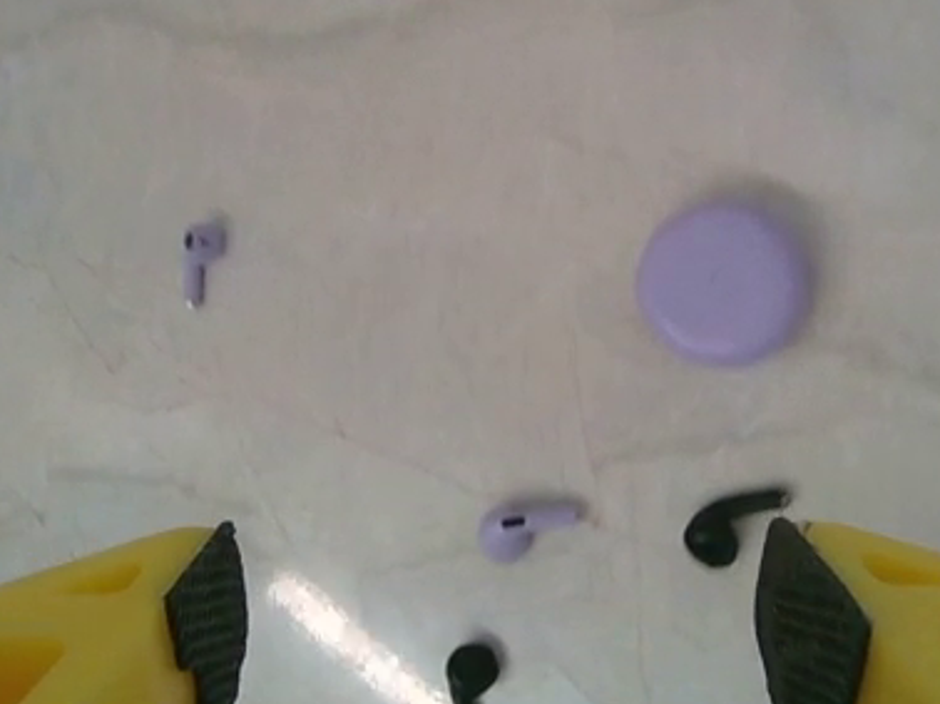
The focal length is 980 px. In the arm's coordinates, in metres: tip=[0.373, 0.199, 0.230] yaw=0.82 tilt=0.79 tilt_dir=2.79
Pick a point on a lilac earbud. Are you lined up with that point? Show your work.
Lilac earbud: pixel (508, 528)
Spot straight below the gripper: (765, 500)
Error right in the image: about -0.077 m
Error up in the image: about -0.009 m
Image right, in the arm's axes = (cos(yaw), sin(yaw)) = (cos(0.82), sin(0.82)) = (0.682, 0.731)
Image up, in the arm's axes = (-sin(yaw), cos(yaw)) = (-0.731, 0.682)
Move = error right * image right + error up * image up = -0.077 * (0.682, 0.731) + (-0.009) * (-0.731, 0.682) = (-0.046, -0.062) m
New position = tip + move = (0.373, 0.199) + (-0.046, -0.062) = (0.327, 0.137) m
Distance to move = sqrt((-0.046)^2 + (-0.062)^2) = 0.077 m
Lined up (within 0.02 m)? 0.077 >= 0.02, so no
